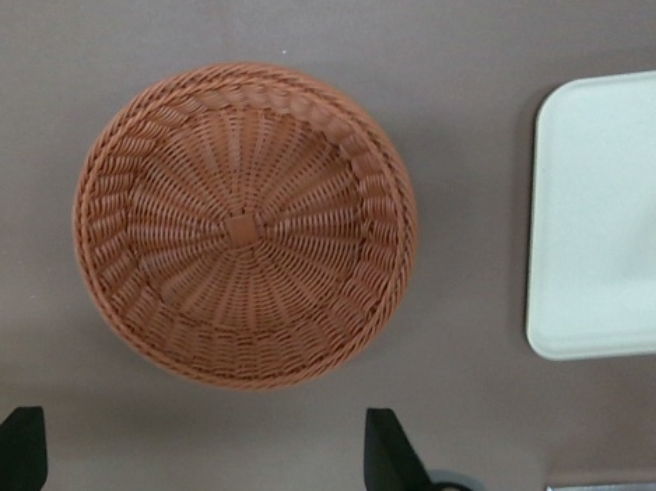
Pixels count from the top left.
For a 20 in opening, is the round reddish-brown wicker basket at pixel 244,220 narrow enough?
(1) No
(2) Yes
2
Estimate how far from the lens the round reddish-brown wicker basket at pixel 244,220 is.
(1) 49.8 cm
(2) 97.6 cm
1
